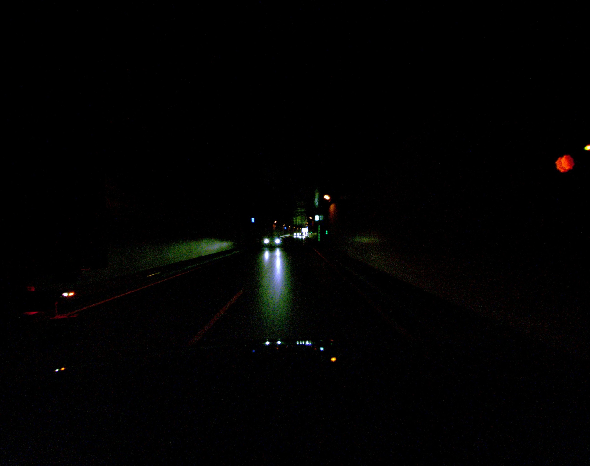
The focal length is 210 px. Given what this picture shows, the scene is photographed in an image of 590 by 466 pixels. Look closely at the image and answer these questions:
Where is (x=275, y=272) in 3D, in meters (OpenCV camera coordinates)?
(-0.90, 1.59, 9.01)

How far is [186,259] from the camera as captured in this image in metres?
11.2

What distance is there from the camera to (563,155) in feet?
6.78

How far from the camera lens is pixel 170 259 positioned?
9.87 m

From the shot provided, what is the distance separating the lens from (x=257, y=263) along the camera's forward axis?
11496 mm

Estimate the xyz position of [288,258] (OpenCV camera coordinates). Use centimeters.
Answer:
(-48, 153, 1370)

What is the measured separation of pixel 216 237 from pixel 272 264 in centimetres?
646

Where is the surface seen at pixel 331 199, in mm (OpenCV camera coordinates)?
(2798, -2812, 16377)

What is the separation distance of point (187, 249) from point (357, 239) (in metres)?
8.97

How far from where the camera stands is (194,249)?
39.7 ft

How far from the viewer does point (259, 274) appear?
8.63m

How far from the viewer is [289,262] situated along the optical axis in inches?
463

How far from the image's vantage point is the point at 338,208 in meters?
13.7

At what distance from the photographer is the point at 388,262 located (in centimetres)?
616
